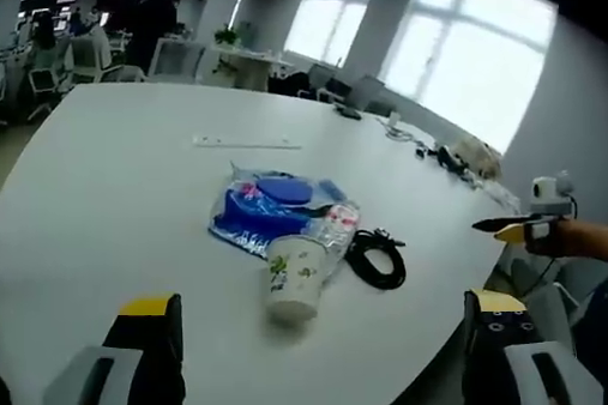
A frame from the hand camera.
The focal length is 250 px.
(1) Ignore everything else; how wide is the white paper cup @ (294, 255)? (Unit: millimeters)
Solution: Something like 56mm.
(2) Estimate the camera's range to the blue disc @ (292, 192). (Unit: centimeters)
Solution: The blue disc @ (292, 192) sits about 46.6cm away.
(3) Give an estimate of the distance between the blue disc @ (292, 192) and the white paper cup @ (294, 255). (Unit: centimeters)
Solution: About 21.2cm apart.
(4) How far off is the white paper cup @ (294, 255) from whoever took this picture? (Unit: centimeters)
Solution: The camera is 26.6cm from the white paper cup @ (294, 255).
